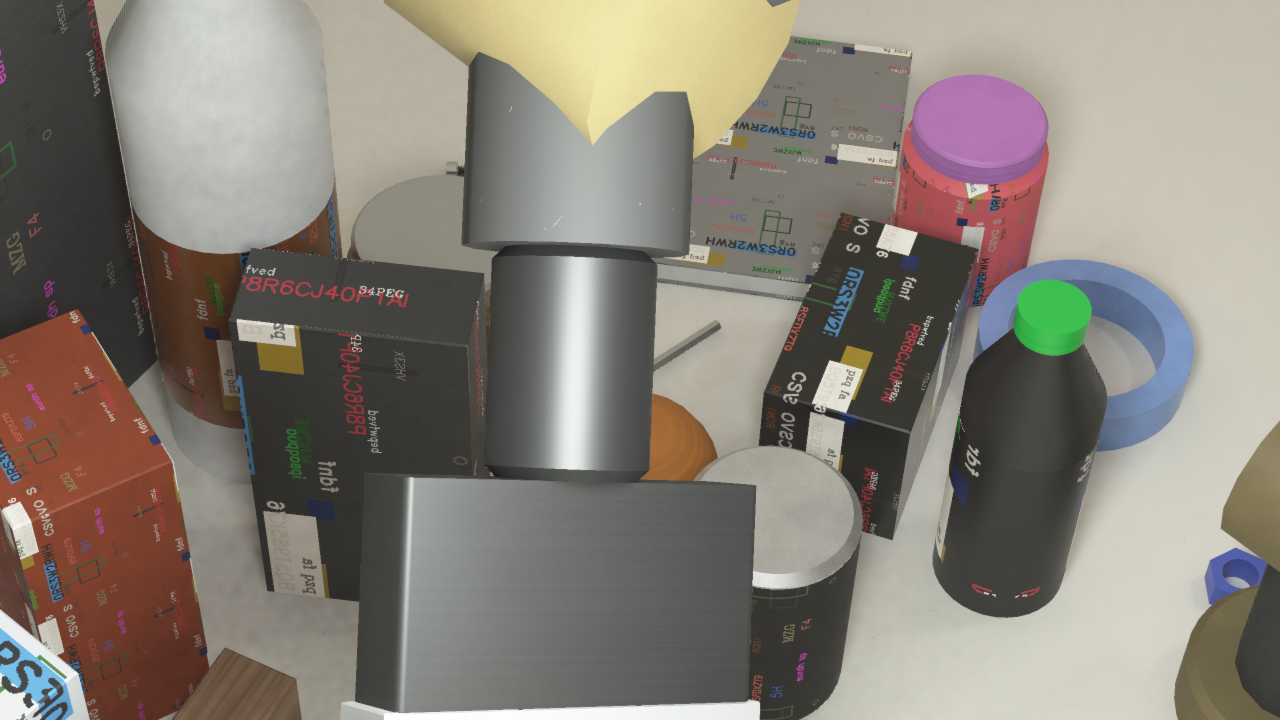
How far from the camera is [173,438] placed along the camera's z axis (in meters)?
1.191

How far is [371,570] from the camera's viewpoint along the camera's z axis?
61.1 cm

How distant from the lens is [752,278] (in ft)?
4.120

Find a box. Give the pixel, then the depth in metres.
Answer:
[350,398], 1.024 metres

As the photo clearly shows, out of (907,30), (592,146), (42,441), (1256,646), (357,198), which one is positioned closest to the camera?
(592,146)

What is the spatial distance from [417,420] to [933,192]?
307mm

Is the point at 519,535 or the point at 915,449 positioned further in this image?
the point at 915,449

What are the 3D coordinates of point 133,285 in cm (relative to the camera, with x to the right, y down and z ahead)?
(-23.6, -3.5, 117.4)

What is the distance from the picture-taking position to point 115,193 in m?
1.128

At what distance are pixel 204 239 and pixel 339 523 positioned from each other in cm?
13.6

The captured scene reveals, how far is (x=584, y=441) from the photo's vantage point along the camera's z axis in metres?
0.615

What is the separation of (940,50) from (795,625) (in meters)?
0.462

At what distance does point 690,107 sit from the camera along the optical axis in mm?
631

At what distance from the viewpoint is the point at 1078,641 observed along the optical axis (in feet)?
3.699

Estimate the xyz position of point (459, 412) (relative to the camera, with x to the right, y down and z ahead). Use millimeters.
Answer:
(-73, 21, 1022)

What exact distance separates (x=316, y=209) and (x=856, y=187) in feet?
1.100

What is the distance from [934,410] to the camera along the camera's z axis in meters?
1.186

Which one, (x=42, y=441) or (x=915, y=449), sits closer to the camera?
(x=42, y=441)
